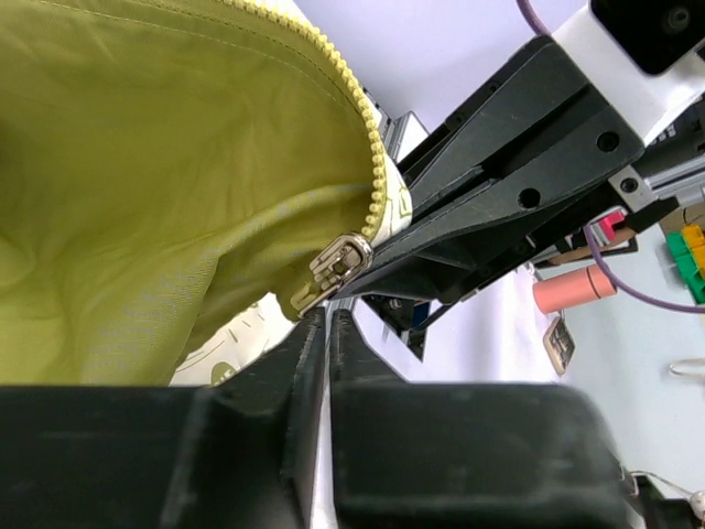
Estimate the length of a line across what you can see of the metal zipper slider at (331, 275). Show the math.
Physical span ≈ 1.2 cm
Opposite edges: (317, 257), (341, 288)
Apparent span = √((341 - 317)² + (288 - 257)²) = 39 px
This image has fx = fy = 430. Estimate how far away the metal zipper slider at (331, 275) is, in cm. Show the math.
Distance = focal length × physical span / apparent span = 430 × 1.2 / 39 = 13.2 cm
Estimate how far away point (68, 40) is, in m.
0.14
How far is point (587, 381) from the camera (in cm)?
208.4
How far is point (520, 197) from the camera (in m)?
0.15
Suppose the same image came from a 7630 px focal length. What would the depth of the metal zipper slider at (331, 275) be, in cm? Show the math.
Distance = focal length × physical span / apparent span = 7630 × 1.2 / 39 = 234.8 cm
